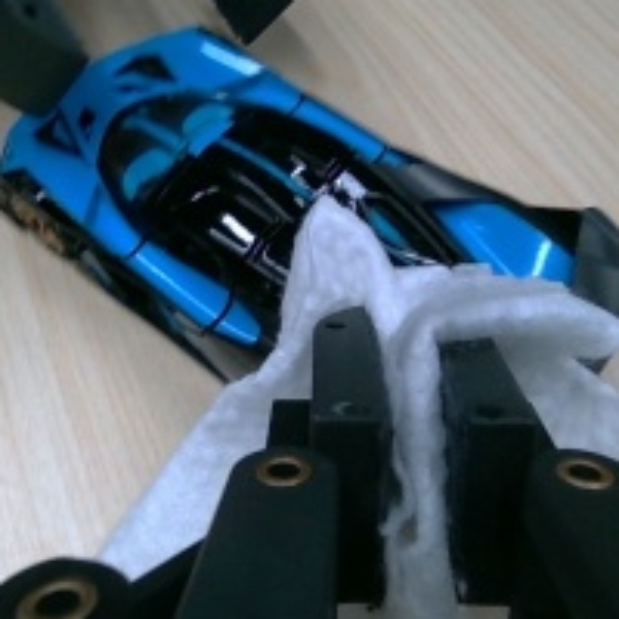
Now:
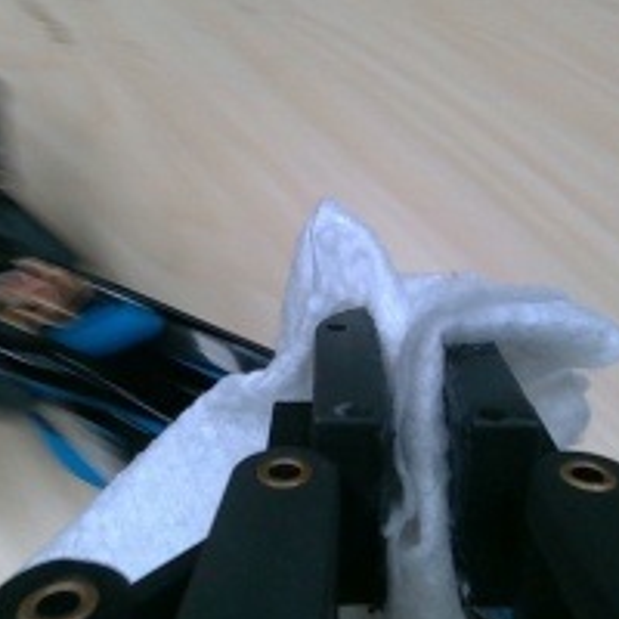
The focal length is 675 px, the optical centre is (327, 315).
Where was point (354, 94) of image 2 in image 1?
out of view
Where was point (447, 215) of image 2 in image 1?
[618, 112]
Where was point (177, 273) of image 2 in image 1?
hidden
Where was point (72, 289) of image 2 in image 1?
moved
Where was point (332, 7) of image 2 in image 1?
out of view
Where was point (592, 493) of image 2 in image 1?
on the gripper
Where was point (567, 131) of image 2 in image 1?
out of view
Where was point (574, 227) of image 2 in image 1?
out of view
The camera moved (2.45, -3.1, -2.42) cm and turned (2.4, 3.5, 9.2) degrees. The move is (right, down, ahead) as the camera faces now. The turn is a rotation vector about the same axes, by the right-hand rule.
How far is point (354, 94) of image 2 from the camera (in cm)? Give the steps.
Same point in image 1: out of view, so can't triangulate
Depth by eye: about 28.2 cm
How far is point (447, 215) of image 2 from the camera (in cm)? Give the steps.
Same point in image 1: (618, 112)
Lens distortion: small
With the camera's turn undone = (618, 112) rotated by (-2.4, -3.5, -9.2) degrees = (535, 108)
Parallax in y = 108 - 215 = -107 px
Pixels from centre = 108 - 315 = -207 px
Depth = (focal length * move down - pixels from centre * move ahead) / parallax = (675 * (-3.1) - (-207) * (-2.42)) / (-107) = (-2092.5 - 500.94) / (-107) = -2593.44 / (-107) = 24.2 cm
